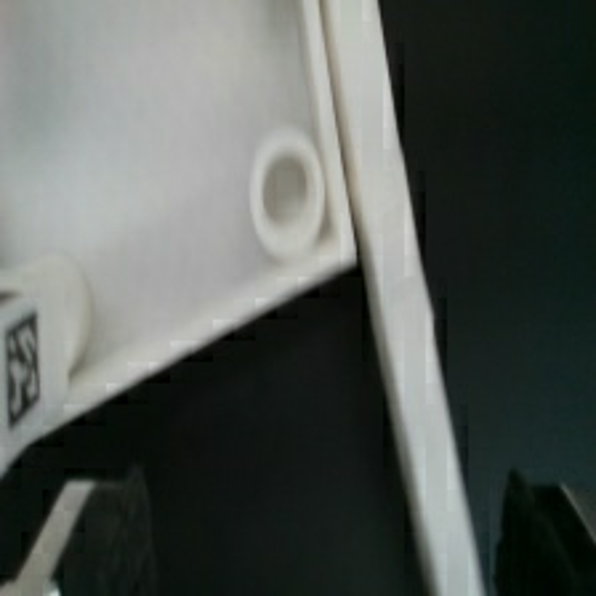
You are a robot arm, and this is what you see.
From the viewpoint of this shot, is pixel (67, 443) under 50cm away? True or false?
True.
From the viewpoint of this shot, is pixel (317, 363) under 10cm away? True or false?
False.
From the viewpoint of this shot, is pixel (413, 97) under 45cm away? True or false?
True.
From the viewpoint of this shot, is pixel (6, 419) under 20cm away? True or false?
True.
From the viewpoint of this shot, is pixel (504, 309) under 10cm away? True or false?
False.
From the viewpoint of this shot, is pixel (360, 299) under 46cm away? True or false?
True.
